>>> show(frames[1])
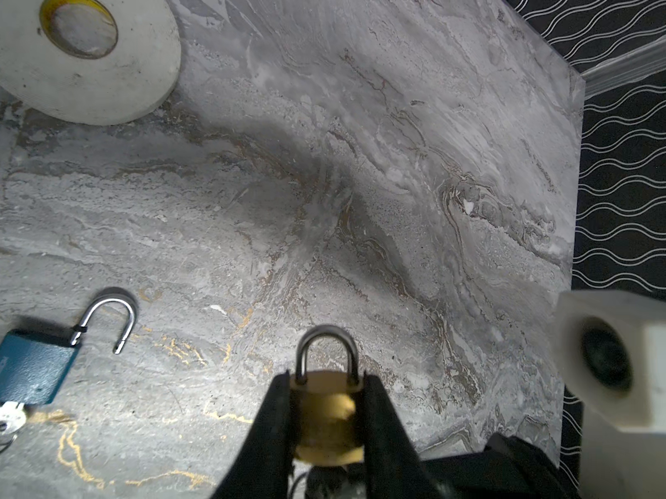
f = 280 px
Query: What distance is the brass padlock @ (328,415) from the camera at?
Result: 7.5 centimetres
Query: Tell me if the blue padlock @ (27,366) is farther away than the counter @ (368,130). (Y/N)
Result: N
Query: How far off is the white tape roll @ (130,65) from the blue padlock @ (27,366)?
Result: 19.6 centimetres
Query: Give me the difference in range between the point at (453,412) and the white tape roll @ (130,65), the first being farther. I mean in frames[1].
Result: 17.9 centimetres
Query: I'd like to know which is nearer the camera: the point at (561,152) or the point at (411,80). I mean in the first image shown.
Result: the point at (411,80)
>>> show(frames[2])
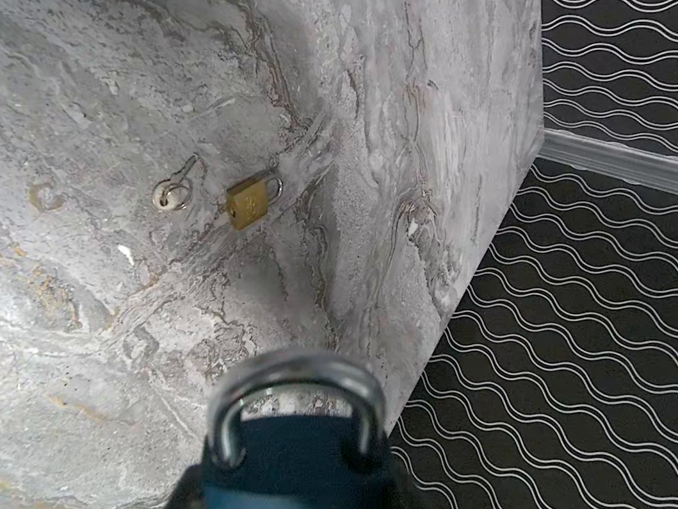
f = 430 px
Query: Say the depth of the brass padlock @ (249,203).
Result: 26.1 centimetres
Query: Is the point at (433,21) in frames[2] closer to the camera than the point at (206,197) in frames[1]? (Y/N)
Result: N
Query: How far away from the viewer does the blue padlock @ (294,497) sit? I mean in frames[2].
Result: 8.0 centimetres
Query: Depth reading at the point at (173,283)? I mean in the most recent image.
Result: 25.0 centimetres
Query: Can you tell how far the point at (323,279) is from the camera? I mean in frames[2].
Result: 38.0 centimetres
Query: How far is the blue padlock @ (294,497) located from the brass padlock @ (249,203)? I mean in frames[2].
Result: 20.1 centimetres
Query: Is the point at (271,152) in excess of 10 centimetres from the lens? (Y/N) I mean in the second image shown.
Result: Y
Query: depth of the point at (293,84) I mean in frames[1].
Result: 25.9 centimetres
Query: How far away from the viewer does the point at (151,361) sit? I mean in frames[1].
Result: 21.4 centimetres
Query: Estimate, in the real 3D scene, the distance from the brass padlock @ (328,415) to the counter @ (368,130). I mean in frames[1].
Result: 28.1 centimetres
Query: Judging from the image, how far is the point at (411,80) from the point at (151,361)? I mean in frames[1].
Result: 37.4 centimetres
